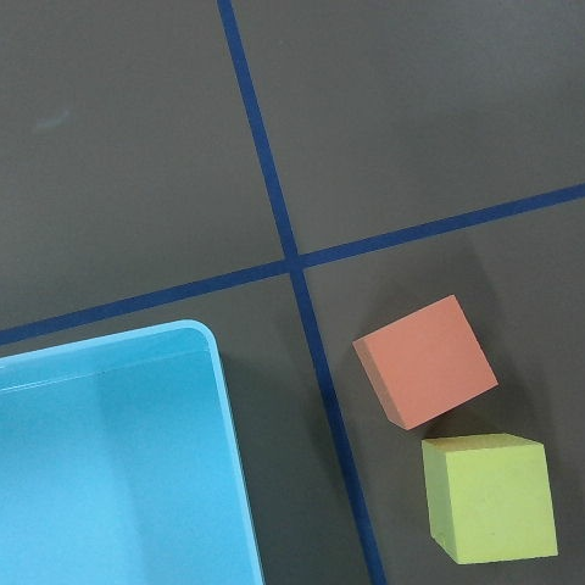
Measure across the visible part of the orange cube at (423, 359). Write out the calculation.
Physical size ≈ 6.1 cm
Edges: (402, 318), (448, 409)
Size in pixels = √((448 − 402)² + (409 − 318)²) = 102 px
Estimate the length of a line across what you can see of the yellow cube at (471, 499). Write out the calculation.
Physical size ≈ 8.1 cm
Edges: (426, 504), (550, 491)
Size in pixels = √((550 − 426)² + (504 − 491)²) = 125 px
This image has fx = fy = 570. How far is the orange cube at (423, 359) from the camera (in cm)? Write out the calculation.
Distance from the camera = focal length × physical size / size in pixels = 570 × 6.1 / 102 = 34.1 cm
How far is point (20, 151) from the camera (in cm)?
40.0
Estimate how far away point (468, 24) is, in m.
0.43
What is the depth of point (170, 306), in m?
0.39
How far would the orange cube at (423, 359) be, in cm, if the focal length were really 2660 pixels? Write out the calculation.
Distance from the camera = focal length × physical size / size in pixels = 2660 × 6.1 / 102 = 159.1 cm
